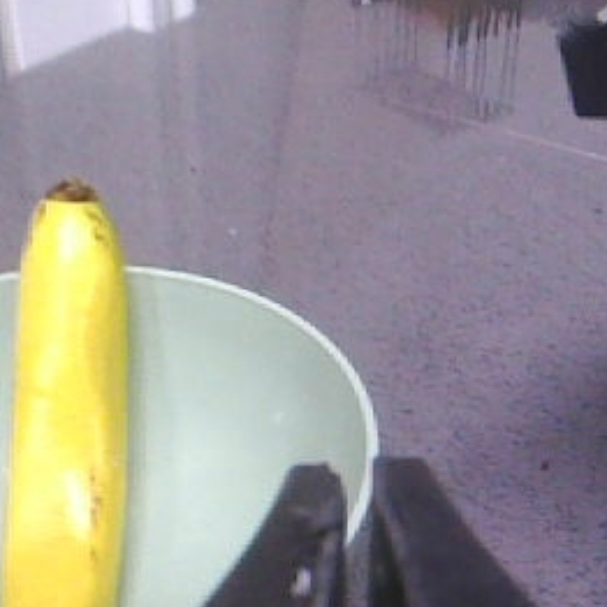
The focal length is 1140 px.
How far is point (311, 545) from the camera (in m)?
0.093
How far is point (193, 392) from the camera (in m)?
0.426
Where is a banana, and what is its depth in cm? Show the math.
Position in the image: (68, 445)
Edges: (13, 442), (126, 450)
Apparent size = √((126 - 13)² + (450 - 442)²) = 113 px
Actual size ≈ 3.9 cm
Distance = focal length × actual size / apparent size = 1140 × 3.9 / 113 = 39.3 cm
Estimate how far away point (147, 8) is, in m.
0.859
